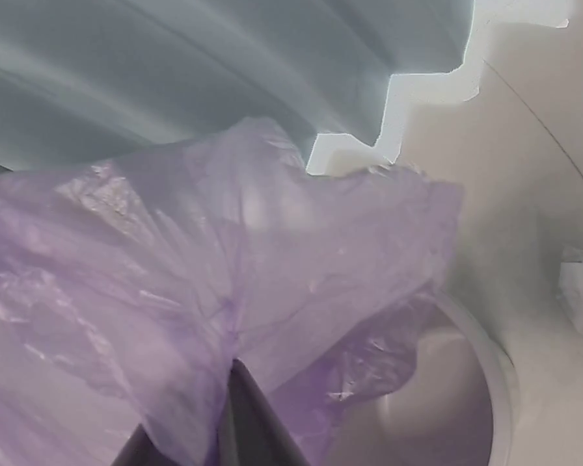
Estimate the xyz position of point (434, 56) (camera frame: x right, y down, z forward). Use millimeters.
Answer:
(237, -268, 487)

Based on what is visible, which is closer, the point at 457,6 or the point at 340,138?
the point at 457,6

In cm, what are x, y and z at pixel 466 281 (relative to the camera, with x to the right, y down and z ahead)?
(22.5, 6.4, 42.5)

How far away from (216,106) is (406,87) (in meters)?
0.326

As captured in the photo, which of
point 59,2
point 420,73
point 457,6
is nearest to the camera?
point 59,2

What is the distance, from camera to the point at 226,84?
19.46 inches

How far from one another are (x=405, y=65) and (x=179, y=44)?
37.0cm

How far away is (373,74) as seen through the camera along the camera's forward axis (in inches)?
19.37

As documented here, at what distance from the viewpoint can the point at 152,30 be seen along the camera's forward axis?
39.8 cm

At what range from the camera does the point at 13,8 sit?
277 millimetres

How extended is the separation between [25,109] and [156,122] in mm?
221

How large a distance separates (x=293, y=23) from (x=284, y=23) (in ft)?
0.047

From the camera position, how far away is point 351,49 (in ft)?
1.484

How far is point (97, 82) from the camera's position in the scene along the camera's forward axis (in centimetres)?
38.6

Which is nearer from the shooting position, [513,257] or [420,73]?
[513,257]

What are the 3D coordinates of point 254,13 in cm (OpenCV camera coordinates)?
(-3.5, -25.8, 34.9)

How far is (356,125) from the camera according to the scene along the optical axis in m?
0.523

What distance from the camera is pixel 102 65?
37.8cm

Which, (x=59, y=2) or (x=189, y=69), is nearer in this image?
(x=59, y=2)

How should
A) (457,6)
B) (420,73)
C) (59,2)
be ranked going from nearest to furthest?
(59,2) < (457,6) < (420,73)

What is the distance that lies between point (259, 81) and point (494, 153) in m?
0.369

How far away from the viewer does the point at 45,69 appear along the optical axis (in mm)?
339

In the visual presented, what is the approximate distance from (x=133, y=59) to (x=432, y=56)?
18.02 inches
